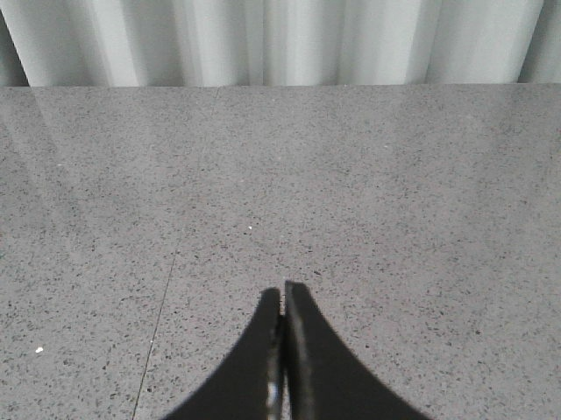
### what is the distance from camera to the spot at pixel (551, 76) minus the distance to the spot at pixel (84, 208)
(Unit: meters) Digits only.
0.237

### Report the depth value at the spot at pixel (145, 361). (Unit: meters) Digits only.
0.302

### Depth of the spot at pixel (529, 380) from the viewer (meters)? Digits only.
0.290

### So is the spot at pixel (219, 178) further from the camera than 0.77 m, would you say?
No.

### What depth does the camera see the spot at pixel (259, 214) at (meters)? Digits only.
0.418

### If I'm looking through this camera, how far away is the spot at pixel (113, 397) (meters)? Digits only.
0.282

### How far do you reckon the spot at pixel (529, 380) is from the spot at pixel (551, 76) (meters)? Digits only.
0.546

